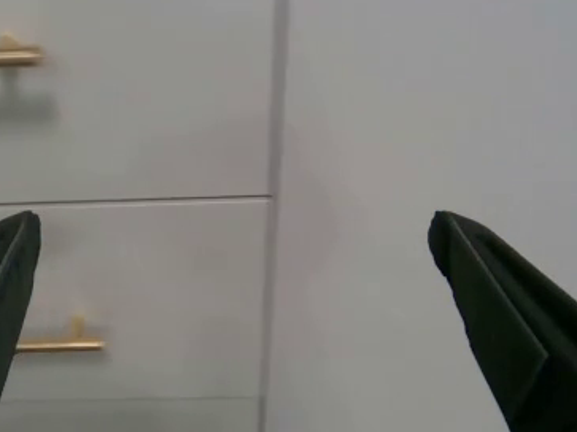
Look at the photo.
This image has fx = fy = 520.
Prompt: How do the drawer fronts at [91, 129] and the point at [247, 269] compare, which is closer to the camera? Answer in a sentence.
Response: Depth-wise, of the drawer fronts at [91, 129] and the point at [247, 269], the nearer is the drawer fronts at [91, 129].

